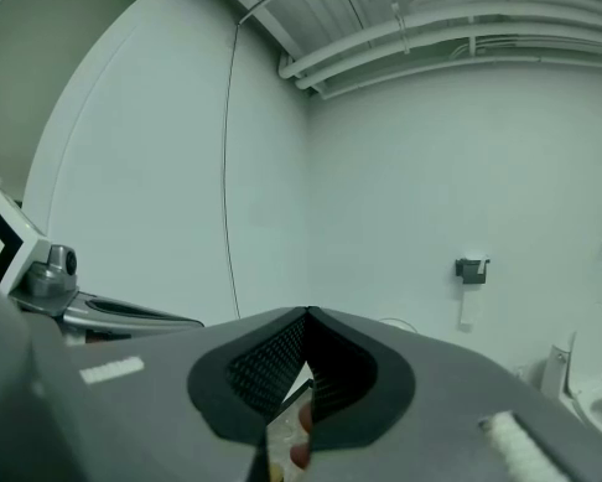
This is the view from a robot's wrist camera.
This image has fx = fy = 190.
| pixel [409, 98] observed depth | 101.2 cm |
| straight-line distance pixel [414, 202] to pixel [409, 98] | 80.6 cm |
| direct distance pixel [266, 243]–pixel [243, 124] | 70.7 cm |
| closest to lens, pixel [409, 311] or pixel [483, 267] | pixel [483, 267] |
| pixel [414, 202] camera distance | 103.5 cm |
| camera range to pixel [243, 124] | 92.8 cm |
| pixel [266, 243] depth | 109.7 cm |
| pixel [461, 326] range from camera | 85.5 cm |
